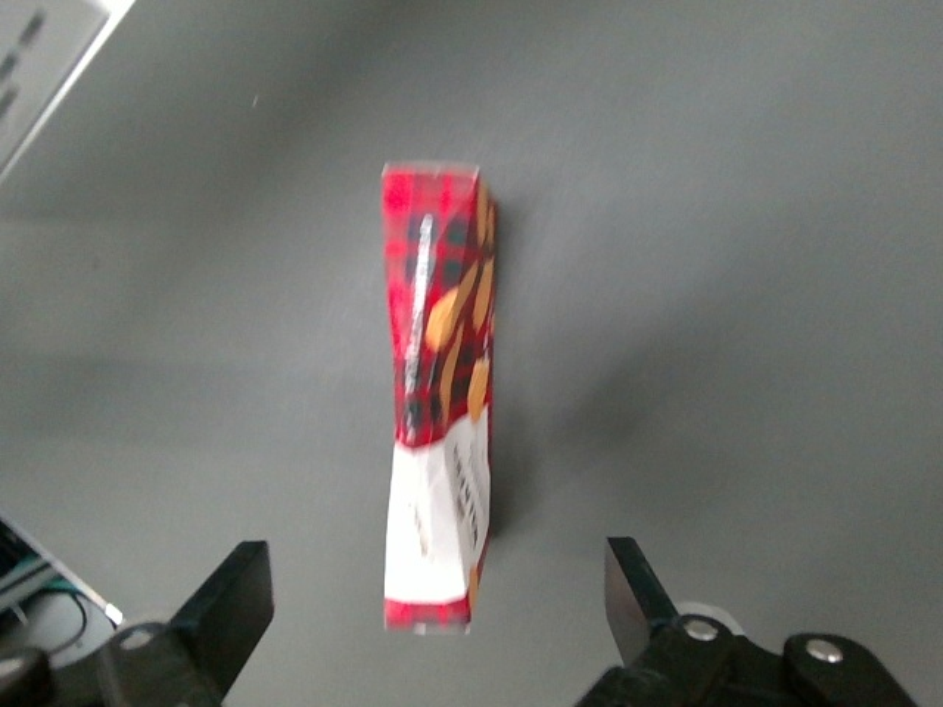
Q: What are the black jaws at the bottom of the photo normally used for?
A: Grasping and holding objects
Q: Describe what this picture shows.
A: A long, narrow package with a red plaid pattern and a white section lies on a grey surface, with dark gripper parts at the bottom edge.
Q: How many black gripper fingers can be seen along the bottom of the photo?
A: Two fingers
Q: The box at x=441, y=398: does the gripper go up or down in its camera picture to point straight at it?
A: up
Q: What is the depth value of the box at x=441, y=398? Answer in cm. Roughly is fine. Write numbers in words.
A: twenty-seven centimetres
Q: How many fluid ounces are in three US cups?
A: There are 24 US fluid ounces in three US cups.
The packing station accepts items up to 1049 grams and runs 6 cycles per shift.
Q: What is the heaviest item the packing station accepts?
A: The packing station accepts items up to 1049 grams.
